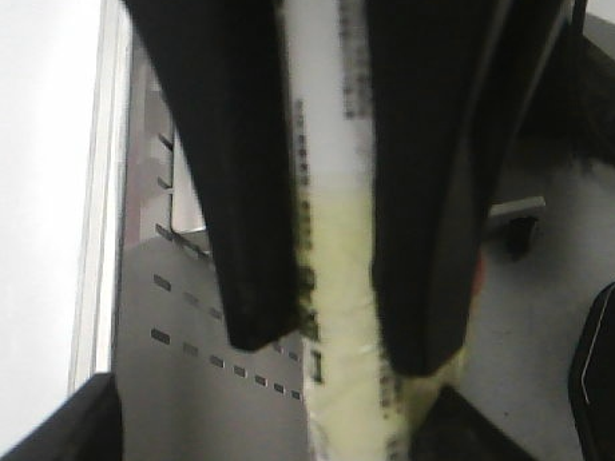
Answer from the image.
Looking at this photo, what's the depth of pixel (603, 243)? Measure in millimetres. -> 1076 mm
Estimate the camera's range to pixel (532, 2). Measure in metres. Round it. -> 0.09 m
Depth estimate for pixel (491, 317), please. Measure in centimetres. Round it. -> 110 cm
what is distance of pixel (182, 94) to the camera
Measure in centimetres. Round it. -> 9 cm
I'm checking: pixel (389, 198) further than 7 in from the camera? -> no
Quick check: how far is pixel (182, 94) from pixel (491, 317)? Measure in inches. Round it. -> 42 in
